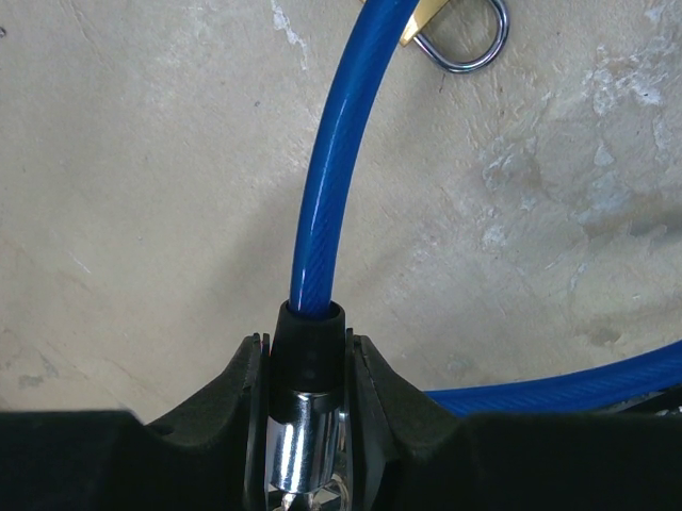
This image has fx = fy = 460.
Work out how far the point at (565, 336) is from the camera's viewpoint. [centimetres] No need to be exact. 24
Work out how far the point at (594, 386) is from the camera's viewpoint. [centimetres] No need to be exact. 16
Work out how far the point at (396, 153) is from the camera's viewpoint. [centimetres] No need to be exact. 21
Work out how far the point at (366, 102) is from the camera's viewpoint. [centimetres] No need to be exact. 12
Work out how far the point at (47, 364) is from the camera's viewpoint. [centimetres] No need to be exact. 37
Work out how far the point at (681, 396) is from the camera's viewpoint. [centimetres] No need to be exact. 25
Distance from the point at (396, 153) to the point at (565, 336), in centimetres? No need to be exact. 13
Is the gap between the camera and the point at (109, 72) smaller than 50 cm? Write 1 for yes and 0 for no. 1
